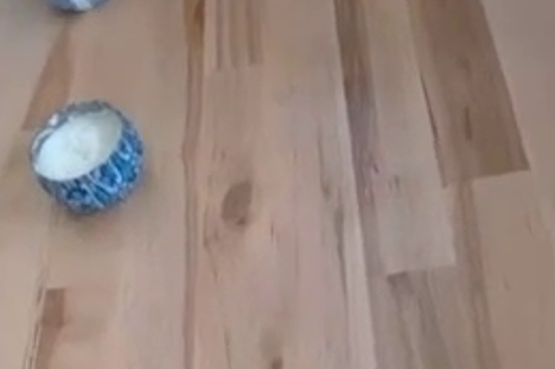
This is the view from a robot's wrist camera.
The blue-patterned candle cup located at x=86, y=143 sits 38.7 cm from the camera.
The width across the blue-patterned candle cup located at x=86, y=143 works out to 6.0 cm.
